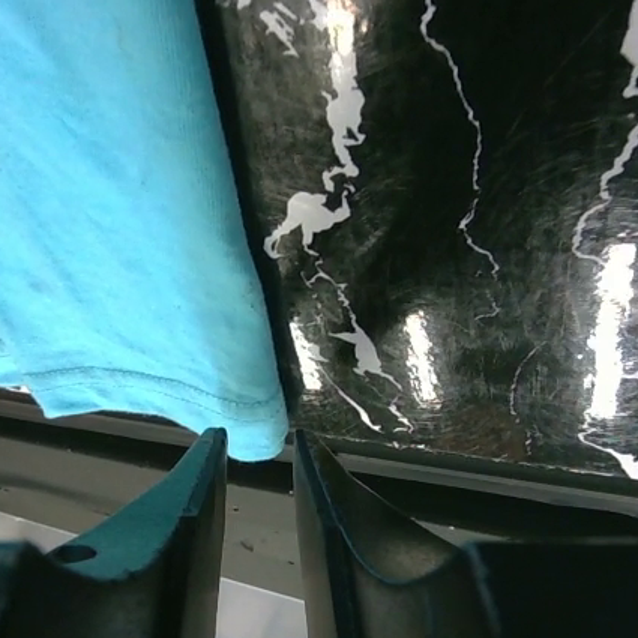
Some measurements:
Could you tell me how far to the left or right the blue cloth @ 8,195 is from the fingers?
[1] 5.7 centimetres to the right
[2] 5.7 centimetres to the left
2
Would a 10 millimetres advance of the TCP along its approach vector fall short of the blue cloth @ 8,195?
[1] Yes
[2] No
1
